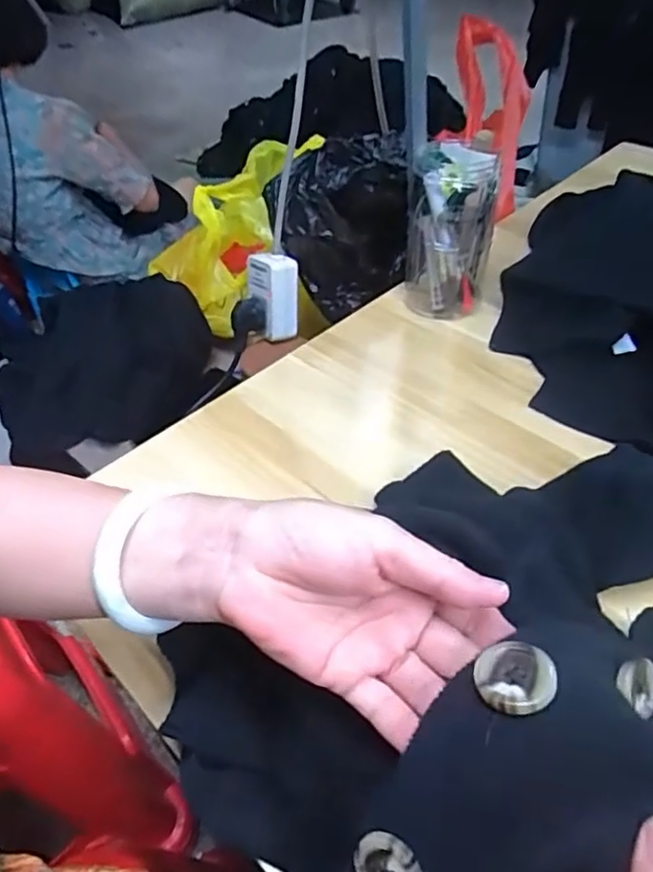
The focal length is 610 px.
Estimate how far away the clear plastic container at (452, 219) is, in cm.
62.0
